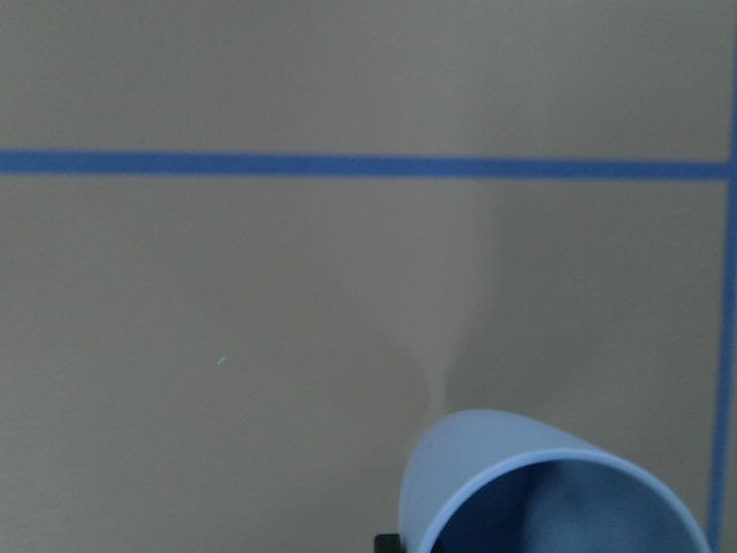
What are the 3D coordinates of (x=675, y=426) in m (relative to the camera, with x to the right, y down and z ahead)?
(0.169, 0.081, 0.294)

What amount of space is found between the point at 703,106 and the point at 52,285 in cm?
33.2

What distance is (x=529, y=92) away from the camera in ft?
0.867

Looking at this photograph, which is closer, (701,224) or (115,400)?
(115,400)

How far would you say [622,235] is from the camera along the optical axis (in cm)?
27.9

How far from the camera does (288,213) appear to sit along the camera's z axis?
0.248 m

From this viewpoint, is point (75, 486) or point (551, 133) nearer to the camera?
point (75, 486)

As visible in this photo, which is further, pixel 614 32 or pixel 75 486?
pixel 614 32

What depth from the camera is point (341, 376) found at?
0.258m

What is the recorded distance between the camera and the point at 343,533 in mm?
264

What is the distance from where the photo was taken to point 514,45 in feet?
0.856

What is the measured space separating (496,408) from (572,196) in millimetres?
115

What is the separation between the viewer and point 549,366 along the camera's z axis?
0.912ft

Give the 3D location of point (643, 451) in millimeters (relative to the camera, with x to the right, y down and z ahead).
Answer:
(149, 94, 292)

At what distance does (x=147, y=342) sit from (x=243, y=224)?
6.8cm

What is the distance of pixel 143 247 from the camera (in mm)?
237

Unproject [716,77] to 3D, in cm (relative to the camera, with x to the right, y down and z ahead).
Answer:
(18.5, -10.7, 28.3)

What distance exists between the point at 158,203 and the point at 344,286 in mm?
92

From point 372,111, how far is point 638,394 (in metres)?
0.205

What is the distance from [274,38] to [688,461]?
309 millimetres

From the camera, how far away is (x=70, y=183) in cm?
23.0
